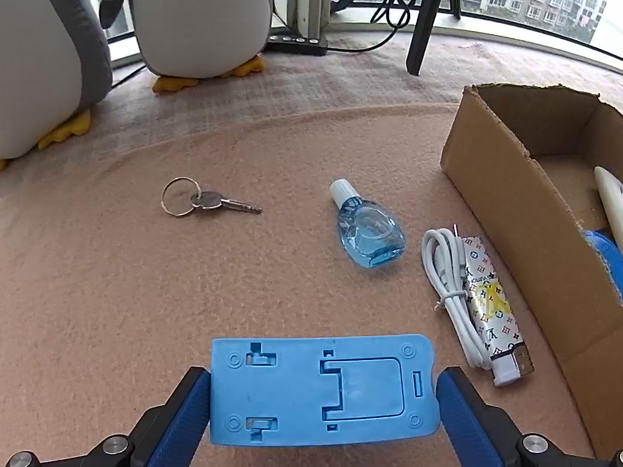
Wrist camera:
Is the box at pixel (526,192) closer to the image's left edge than to its right edge? no
If this photo were printed on thin paper and held up to a light, would the patterned stick at pixel (494,308) look to the left or right of the small blue bottle at pixel (368,232) when seen from the back? left
Picture this frame reflected across its vertical center line. On which side of the patterned stick at pixel (494,308), right or left, does the small blue bottle at pixel (368,232) land? right
